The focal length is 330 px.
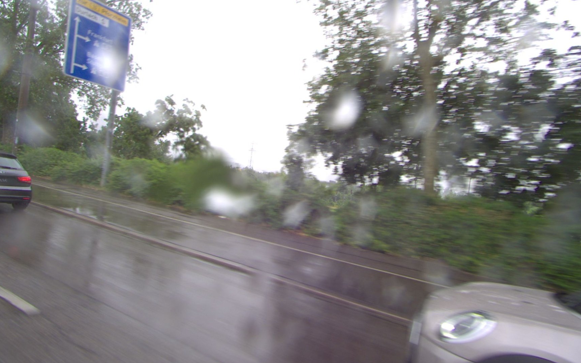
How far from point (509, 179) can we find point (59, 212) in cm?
1263

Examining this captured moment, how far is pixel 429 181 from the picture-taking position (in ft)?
33.1

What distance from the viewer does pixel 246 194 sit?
11.6 m

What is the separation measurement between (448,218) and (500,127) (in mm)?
2886

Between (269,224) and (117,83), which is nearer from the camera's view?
(269,224)

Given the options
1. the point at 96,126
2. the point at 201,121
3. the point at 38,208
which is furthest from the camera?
the point at 96,126

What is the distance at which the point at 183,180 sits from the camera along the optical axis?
12.8 metres

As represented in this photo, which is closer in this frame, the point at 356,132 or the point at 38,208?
the point at 38,208

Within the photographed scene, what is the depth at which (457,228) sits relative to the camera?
8272 mm

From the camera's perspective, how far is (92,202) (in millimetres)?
15045

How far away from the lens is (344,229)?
934 cm

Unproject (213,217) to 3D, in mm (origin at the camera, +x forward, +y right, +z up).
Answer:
(11036, -2573, -1170)

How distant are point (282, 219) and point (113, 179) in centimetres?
839

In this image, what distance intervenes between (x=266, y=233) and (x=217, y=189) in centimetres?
351

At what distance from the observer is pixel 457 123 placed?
1108 centimetres

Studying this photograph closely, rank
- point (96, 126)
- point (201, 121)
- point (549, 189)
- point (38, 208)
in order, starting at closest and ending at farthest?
1. point (38, 208)
2. point (549, 189)
3. point (201, 121)
4. point (96, 126)

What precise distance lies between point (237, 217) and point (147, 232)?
4806 millimetres

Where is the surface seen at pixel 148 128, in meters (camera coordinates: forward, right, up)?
(22.87, -9.95, 3.54)

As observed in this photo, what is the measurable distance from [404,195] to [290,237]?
331cm

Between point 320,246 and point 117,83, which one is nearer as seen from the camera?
point 320,246

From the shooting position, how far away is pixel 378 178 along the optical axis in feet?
43.0

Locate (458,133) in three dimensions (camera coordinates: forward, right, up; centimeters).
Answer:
(1027, 509, 140)

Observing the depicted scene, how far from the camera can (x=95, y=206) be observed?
15.6 metres
